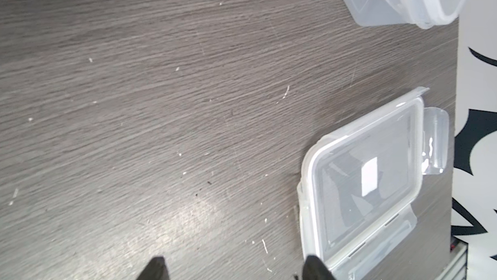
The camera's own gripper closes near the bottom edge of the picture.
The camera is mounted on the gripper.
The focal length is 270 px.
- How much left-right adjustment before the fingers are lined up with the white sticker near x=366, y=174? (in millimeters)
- Just about 161 mm right.
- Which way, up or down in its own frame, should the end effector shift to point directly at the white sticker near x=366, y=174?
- Move down.
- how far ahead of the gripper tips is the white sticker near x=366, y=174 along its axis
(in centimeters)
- 20 cm along the approach axis.
